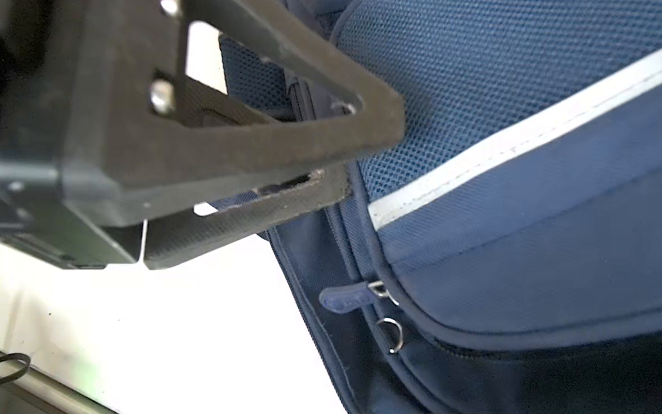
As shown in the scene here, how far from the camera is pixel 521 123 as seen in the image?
4.54 inches

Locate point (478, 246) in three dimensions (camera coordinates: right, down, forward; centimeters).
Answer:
(5.0, 1.3, 12.3)

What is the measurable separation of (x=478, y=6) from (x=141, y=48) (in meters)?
0.112

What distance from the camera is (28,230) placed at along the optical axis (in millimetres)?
97

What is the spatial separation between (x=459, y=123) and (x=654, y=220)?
0.062m

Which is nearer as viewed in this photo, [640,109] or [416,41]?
[640,109]

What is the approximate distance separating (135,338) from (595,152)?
1.070 ft

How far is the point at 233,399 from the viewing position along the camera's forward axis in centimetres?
25.7

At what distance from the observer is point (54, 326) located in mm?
354

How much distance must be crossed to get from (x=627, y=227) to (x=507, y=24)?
74 millimetres

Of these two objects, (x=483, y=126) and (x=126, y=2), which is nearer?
(x=126, y=2)

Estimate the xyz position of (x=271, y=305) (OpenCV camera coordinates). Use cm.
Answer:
(-3.9, 6.4, 26.4)

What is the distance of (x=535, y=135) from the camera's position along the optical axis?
0.370 ft

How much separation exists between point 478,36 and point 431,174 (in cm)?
5.0

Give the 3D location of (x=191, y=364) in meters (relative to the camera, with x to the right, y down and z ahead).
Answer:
(-0.098, 0.107, 0.279)

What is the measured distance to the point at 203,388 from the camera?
0.269m

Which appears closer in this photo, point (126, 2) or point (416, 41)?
point (126, 2)

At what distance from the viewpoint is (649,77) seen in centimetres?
10.0

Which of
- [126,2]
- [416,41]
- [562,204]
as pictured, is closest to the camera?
[126,2]

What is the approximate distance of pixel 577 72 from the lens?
0.362ft

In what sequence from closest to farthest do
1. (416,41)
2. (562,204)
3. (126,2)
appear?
1. (126,2)
2. (562,204)
3. (416,41)

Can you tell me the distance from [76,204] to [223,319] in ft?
0.684

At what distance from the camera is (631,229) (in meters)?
0.099
